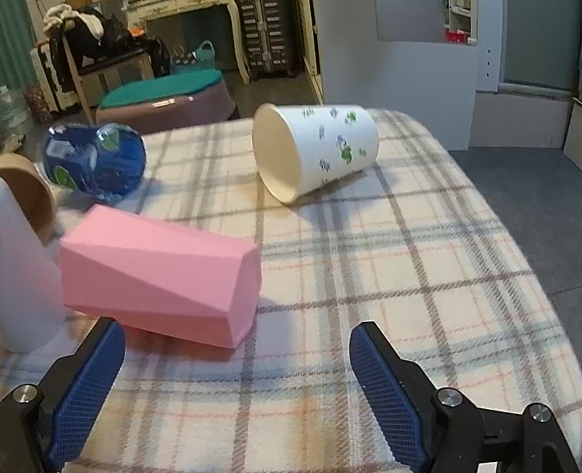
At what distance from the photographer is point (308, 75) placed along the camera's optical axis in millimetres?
2112

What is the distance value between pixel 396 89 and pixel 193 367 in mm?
1220

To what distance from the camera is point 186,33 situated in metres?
2.116

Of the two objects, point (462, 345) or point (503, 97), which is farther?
point (503, 97)

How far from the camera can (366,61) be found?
107.5 centimetres

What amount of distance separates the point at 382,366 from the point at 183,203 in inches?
8.97

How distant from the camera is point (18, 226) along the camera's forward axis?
0.155m

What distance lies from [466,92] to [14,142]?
273.3cm

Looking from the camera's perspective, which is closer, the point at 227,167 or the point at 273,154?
the point at 273,154

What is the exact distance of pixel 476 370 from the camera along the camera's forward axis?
0.491 feet

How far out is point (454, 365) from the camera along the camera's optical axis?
6.05 inches

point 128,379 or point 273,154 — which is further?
point 273,154

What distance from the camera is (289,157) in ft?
0.771

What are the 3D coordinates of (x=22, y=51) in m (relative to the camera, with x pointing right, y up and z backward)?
(-2.393, 1.726, -2.183)

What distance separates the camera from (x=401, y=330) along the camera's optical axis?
17.4cm

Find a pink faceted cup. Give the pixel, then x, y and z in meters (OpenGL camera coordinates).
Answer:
(162,274), at (-0.057, -0.017, -0.148)

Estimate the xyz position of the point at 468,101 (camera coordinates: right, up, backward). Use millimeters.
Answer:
(710, 508, -1173)

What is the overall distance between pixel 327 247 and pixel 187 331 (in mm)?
108
